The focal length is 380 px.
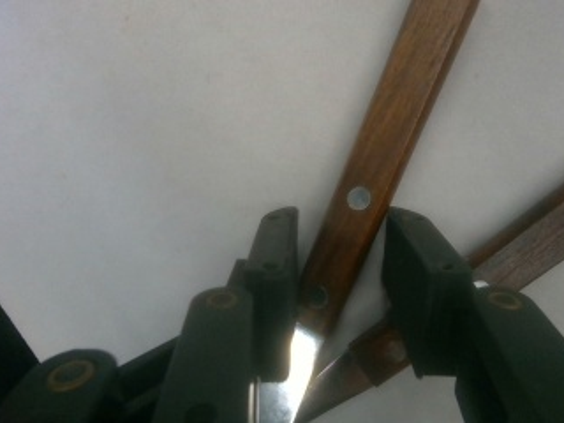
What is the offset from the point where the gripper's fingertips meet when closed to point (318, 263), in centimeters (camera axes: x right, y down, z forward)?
(-0.8, 0.6, -2.2)

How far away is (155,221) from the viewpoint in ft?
0.38

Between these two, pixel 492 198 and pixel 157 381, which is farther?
pixel 492 198

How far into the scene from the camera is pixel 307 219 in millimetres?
111

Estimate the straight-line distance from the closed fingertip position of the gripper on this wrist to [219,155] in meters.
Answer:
0.04

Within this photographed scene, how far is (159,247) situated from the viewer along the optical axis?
0.12 m

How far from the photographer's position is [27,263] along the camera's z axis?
0.12 meters

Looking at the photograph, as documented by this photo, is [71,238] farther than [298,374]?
Yes

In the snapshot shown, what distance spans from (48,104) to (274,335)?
0.10 metres

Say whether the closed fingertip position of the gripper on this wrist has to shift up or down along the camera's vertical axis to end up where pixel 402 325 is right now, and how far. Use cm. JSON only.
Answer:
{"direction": "down", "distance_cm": 1.7}

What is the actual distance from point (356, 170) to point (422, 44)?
0.101ft

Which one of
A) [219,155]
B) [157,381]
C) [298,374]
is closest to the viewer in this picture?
[157,381]

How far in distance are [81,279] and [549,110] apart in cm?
14.5

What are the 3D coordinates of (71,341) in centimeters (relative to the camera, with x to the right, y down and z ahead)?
(-6.4, 4.0, 12.1)

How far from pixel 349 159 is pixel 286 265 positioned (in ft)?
0.10

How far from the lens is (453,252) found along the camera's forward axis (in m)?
0.07

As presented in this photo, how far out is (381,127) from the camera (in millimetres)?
85

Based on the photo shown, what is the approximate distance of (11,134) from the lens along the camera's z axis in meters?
0.12

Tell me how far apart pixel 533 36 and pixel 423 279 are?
8.2cm

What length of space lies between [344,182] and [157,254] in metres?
0.06

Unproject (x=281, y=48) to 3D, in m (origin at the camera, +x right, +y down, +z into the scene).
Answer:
(0.000, -0.047, 0.110)

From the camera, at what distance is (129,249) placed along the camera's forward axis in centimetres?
11.8

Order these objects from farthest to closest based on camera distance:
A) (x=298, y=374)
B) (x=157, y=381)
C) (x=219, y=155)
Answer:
(x=219, y=155), (x=298, y=374), (x=157, y=381)

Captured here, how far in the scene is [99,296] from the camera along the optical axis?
0.12 metres

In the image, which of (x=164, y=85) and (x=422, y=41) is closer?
(x=422, y=41)

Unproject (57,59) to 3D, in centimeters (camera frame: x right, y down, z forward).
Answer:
(-6.6, -4.5, 11.8)

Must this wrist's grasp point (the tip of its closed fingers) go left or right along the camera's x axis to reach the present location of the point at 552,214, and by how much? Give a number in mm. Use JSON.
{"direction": "right", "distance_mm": 52}
